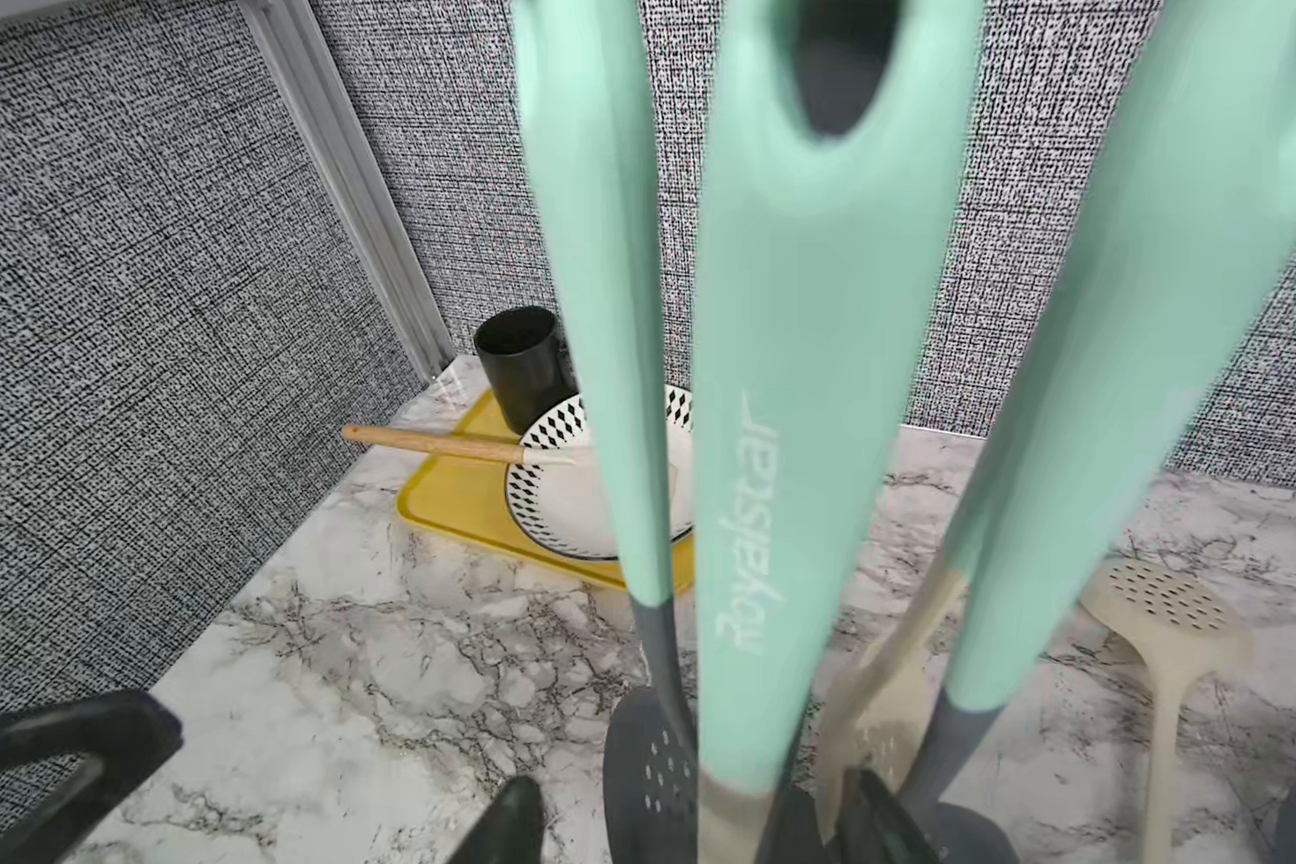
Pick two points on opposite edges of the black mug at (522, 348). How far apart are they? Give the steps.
Real size: about 10.7 cm
Edge pixels: (507, 310), (546, 410)
Apparent size = sqrt((546 - 507)^2 + (410 - 310)^2) = 107 px
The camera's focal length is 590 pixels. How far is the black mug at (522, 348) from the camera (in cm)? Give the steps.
Distance = focal length * real size / apparent size = 590 * 10.7 / 107 = 59.0 cm
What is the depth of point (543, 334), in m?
0.610
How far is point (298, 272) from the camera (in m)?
0.611
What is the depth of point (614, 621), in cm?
48.6
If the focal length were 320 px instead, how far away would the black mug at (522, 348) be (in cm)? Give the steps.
Distance = focal length * real size / apparent size = 320 * 10.7 / 107 = 32.0 cm
